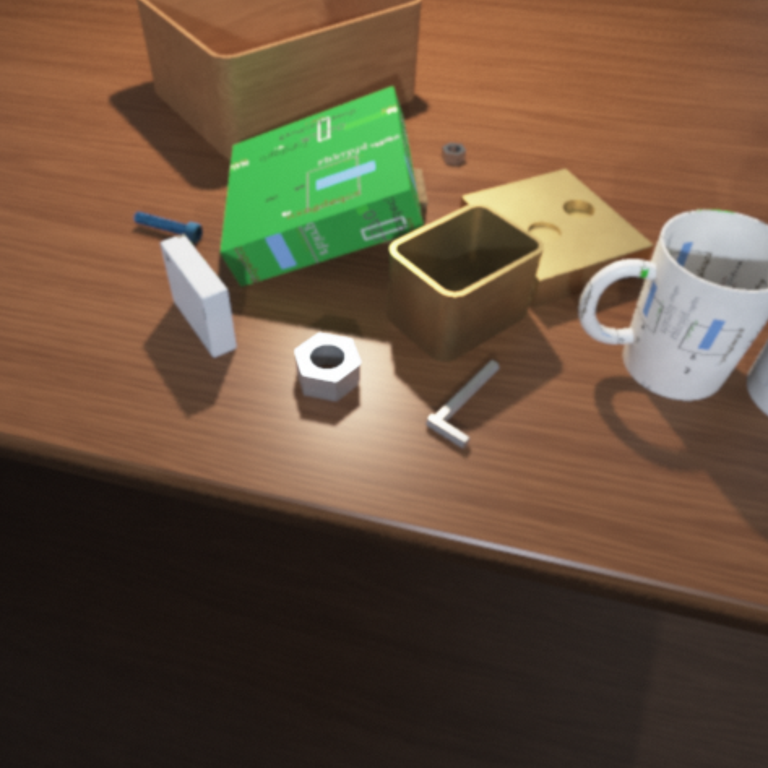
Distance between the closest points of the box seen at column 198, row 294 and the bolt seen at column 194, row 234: 57 mm
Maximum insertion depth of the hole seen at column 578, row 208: 9 mm
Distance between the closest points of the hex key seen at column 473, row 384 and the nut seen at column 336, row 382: 55 mm
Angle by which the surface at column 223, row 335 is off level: 90 deg
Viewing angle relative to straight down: 42 deg
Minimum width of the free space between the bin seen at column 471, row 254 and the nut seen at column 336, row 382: 46 mm
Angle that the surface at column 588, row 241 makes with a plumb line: 90 deg
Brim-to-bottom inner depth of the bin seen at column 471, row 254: 57 mm
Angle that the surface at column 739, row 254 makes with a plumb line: 2 deg
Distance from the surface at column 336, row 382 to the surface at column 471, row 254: 165 mm
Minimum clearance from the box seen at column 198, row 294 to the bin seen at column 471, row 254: 111 mm
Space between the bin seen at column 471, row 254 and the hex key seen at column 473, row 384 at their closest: 18 mm
